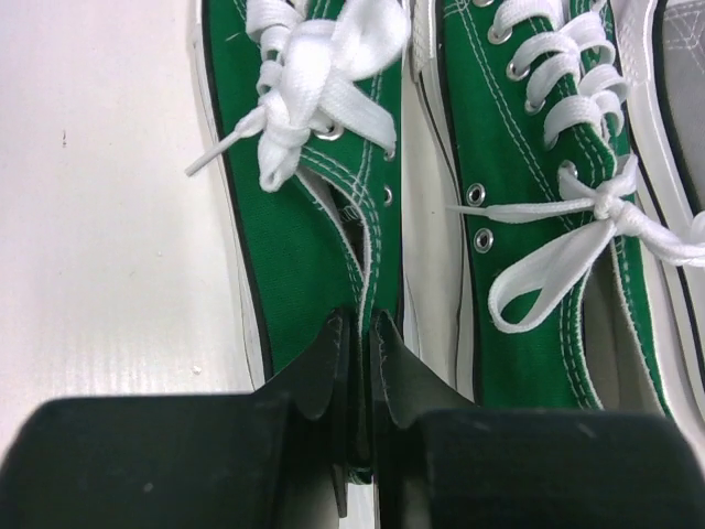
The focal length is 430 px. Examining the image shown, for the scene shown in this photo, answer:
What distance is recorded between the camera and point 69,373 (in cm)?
16.7

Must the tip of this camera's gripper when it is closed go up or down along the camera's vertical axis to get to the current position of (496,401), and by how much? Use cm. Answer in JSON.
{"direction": "down", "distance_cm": 2.7}

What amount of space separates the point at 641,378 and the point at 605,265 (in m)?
0.035

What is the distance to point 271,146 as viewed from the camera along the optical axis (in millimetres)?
123

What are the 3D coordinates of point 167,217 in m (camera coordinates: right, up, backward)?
(-0.081, 0.020, -0.183)

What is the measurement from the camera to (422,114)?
0.202 metres

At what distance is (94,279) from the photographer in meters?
0.175

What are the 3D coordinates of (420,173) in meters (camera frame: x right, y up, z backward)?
(0.028, 0.042, -0.196)

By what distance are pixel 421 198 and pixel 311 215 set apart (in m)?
0.067

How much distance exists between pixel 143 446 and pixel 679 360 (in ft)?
0.741

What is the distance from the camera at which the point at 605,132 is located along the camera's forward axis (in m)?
0.125

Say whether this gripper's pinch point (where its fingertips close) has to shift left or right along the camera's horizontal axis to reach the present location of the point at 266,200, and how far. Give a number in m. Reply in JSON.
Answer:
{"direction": "left", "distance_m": 0.033}

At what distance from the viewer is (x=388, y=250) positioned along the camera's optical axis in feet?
0.437

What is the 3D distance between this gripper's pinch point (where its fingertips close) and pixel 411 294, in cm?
4.2

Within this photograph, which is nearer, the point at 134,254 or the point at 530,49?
the point at 530,49

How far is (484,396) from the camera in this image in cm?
15.0

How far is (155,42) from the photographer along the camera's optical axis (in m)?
0.198

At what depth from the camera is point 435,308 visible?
185 millimetres

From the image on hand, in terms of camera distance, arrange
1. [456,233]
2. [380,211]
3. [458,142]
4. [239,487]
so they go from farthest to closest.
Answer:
[456,233]
[458,142]
[380,211]
[239,487]

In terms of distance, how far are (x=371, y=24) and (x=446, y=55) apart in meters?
0.065

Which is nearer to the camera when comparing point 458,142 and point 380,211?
point 380,211

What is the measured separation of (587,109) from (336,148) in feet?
0.245

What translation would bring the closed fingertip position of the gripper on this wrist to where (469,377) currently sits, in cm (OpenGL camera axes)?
(4.6, -2.8, -3.0)

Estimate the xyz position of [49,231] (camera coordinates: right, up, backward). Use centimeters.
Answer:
(-12.9, 1.4, -17.7)

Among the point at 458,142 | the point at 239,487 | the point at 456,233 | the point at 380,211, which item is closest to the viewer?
the point at 239,487

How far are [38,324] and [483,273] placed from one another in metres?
0.174

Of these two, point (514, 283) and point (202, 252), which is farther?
point (202, 252)
